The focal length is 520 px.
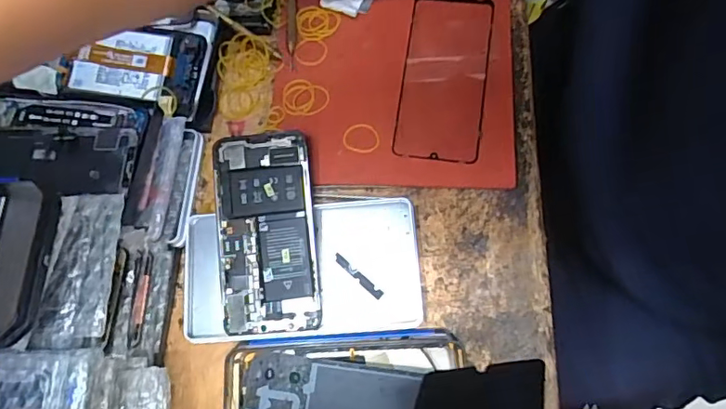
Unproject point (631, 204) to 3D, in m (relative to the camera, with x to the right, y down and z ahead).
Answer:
(0.198, 0.000, 0.384)

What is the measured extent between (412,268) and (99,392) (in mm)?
226

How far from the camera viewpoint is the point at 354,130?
0.43 metres

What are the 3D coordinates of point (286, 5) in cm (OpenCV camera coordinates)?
(-6.9, -18.0, 47.0)

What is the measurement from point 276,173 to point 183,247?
99 millimetres

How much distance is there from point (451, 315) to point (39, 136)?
1.121 feet

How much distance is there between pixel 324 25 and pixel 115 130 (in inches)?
7.71

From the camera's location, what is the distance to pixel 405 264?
40.7cm

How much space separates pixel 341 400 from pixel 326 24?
31.2 centimetres

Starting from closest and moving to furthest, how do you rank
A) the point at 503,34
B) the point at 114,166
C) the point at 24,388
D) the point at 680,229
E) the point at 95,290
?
the point at 24,388, the point at 95,290, the point at 680,229, the point at 114,166, the point at 503,34

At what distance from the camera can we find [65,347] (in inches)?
11.86

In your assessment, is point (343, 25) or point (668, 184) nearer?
point (668, 184)

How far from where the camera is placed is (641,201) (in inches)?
14.58

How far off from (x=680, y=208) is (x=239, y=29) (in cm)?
36.8

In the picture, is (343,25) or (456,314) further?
(343,25)

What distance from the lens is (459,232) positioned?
40.9cm

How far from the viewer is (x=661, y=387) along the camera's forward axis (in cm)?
48.2

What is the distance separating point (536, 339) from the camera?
15.02 inches

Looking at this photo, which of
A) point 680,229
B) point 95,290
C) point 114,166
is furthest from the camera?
point 114,166

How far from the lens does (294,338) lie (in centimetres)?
39.1

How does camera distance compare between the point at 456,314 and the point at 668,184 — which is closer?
the point at 668,184

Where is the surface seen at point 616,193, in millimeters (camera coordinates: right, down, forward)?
(192, -8, 395)

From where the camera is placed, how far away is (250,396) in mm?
379
